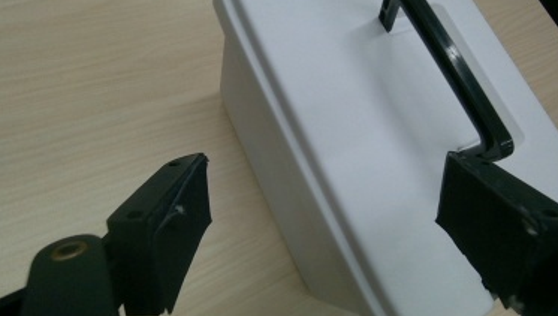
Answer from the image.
| the spot at pixel (284, 117) range from camera | 17.1 cm |
| the spot at pixel (427, 15) camera depth | 15.3 cm |
| farther item, the spot at pixel (279, 50) vs the spot at pixel (488, 192) | The spot at pixel (279, 50) |
